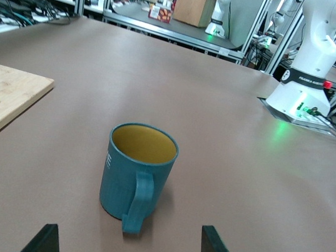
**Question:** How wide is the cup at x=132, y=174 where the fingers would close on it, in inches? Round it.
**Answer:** ~3 in

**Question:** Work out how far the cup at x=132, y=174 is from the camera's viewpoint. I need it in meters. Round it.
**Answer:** ~0.25 m

